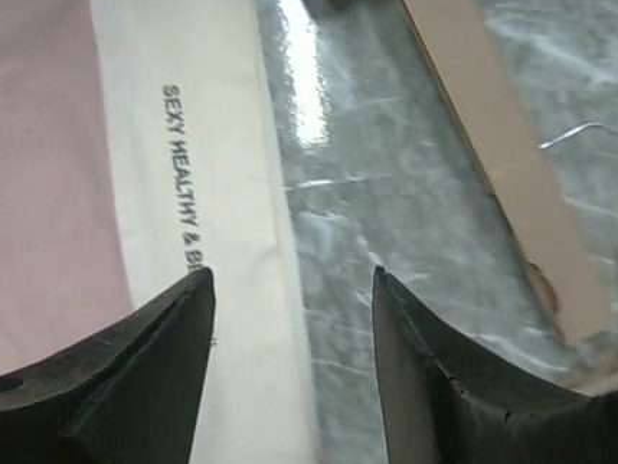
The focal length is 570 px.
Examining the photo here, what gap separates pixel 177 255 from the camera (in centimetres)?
27.2

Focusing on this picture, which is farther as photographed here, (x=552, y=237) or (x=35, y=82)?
(x=552, y=237)

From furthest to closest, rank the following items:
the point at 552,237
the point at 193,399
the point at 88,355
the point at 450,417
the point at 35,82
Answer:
1. the point at 552,237
2. the point at 35,82
3. the point at 193,399
4. the point at 88,355
5. the point at 450,417

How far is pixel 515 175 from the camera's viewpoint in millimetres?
273

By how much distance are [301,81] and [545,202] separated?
0.13 m

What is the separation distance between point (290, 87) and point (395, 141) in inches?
2.30

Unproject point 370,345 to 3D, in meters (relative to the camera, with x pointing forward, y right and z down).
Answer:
(0.287, 0.031, 0.057)

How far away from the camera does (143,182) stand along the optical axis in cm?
26.6

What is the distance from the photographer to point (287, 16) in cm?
27.2

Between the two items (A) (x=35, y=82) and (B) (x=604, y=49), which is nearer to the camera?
(A) (x=35, y=82)

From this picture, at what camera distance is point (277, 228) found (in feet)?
0.91

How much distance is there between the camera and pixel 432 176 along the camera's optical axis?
28.3cm

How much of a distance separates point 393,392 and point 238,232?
177 mm

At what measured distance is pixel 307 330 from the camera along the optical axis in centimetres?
28.3

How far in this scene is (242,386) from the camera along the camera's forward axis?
0.917ft

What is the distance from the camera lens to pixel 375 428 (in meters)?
0.29

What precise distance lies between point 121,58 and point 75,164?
2.15 inches

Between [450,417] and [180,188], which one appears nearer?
[450,417]

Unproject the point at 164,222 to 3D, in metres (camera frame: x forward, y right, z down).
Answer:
(0.270, -0.068, -0.005)

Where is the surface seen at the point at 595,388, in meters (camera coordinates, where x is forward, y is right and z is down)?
(0.295, 0.149, 0.081)

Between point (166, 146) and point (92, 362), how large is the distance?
0.19 metres

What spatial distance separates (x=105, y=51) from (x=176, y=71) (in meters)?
0.03

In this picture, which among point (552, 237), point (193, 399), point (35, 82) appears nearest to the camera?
point (193, 399)
